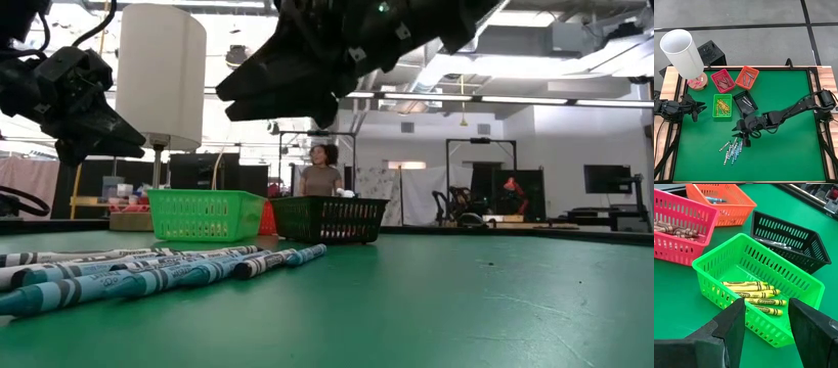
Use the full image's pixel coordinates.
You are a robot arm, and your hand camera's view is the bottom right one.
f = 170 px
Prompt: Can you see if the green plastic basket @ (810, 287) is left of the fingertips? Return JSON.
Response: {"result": false}

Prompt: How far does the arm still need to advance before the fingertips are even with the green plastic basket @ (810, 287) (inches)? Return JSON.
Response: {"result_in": 5.1}

